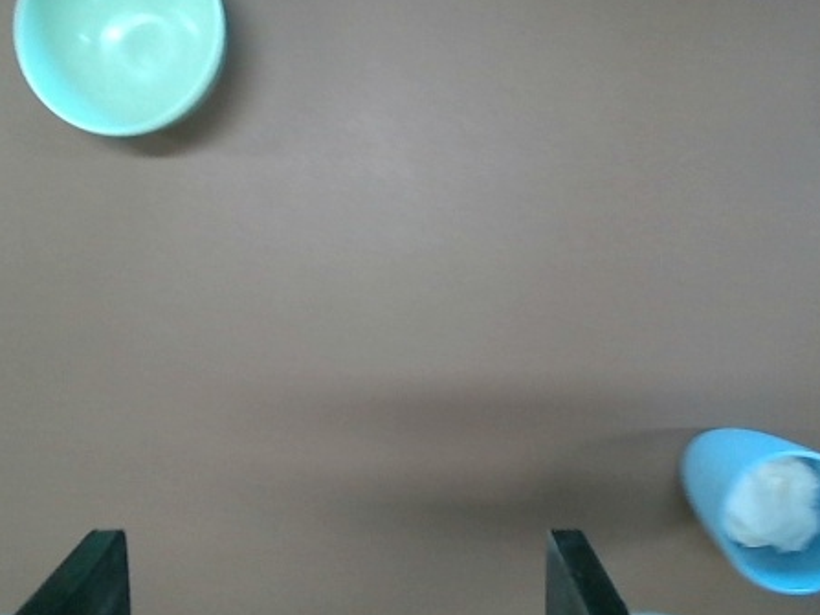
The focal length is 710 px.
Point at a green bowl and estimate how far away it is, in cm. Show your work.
Pixel: (121, 30)
Edges: (13, 29), (226, 29)
Apparent size = 226 − 13 = 213 px
Actual size ≈ 14.0 cm
Distance = focal length × actual size ÷ apparent size = 710 × 14.0 ÷ 213 = 46.7 cm
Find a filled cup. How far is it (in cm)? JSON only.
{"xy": [782, 505], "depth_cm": 42.8}
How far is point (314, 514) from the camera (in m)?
0.51
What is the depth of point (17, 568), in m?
0.52
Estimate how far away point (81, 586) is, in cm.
12.8
